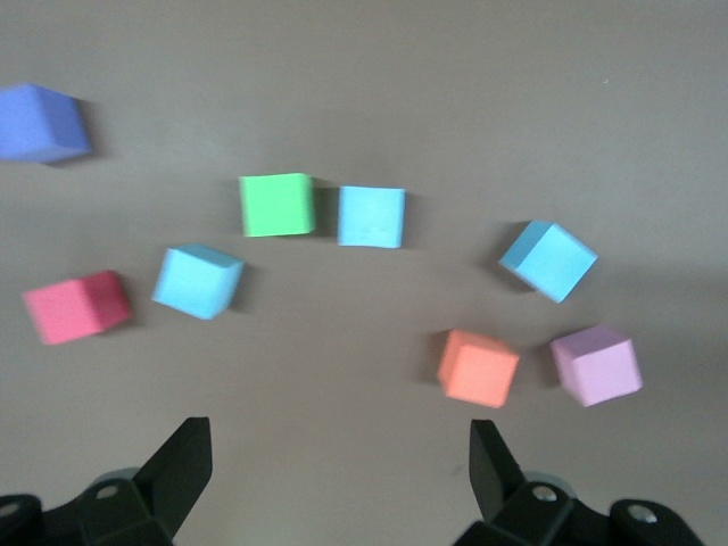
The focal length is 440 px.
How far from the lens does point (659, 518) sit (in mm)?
93

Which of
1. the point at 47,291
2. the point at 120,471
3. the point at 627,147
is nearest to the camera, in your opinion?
the point at 47,291

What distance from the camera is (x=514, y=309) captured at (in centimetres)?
52.8

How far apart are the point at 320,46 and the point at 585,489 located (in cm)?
63.2

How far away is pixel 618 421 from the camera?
0.554 m

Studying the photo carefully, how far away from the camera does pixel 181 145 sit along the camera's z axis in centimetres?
49.1

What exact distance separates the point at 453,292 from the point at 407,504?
0.289 meters

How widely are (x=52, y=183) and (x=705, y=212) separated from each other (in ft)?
2.469

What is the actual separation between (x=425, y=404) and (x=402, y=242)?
0.671 feet

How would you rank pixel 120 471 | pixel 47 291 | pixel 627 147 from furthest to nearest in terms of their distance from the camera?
1. pixel 120 471
2. pixel 627 147
3. pixel 47 291

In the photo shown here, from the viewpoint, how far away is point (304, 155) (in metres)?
0.493

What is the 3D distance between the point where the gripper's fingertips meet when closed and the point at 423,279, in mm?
369

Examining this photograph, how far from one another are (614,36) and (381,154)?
280 mm

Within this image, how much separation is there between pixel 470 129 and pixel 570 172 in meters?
0.125

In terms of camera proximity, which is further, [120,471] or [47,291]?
[120,471]

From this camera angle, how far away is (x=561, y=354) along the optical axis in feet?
1.684

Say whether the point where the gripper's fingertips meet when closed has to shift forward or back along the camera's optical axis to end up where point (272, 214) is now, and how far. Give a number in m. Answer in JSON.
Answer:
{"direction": "forward", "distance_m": 0.279}

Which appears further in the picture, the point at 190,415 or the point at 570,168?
the point at 190,415

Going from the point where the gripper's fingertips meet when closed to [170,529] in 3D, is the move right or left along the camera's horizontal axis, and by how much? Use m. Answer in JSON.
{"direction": "left", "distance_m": 0.051}

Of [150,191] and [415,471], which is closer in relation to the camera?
[150,191]

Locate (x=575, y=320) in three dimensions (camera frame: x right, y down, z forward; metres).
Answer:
(0.251, 0.051, 0.530)

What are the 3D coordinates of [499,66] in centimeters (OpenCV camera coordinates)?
(14.4, -23.0, 47.7)

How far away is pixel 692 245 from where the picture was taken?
0.514 m

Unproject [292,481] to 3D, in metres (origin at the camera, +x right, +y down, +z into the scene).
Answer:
(-0.097, 0.265, 0.569)

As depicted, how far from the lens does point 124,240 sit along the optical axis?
0.511 meters

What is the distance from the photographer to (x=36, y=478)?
1.865 feet

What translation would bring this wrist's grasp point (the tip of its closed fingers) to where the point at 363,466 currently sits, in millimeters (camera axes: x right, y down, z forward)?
(5, 181, 401)
